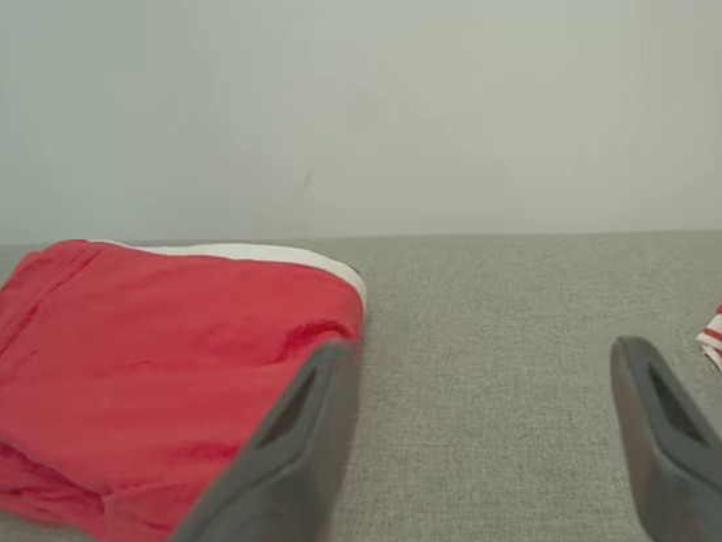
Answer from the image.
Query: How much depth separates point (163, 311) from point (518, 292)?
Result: 66 mm
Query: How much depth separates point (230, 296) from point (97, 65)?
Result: 341 mm
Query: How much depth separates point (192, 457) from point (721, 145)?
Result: 329 mm
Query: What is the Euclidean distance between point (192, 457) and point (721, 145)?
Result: 550 mm
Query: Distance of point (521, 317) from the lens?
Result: 357 mm
